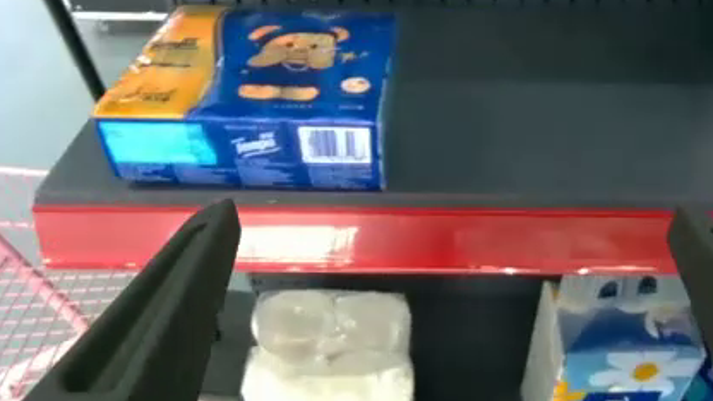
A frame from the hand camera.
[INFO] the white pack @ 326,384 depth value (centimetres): 54.2
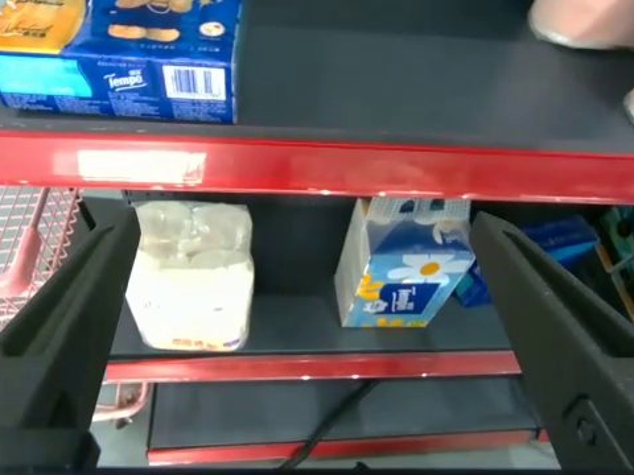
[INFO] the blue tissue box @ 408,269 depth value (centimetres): 58.8
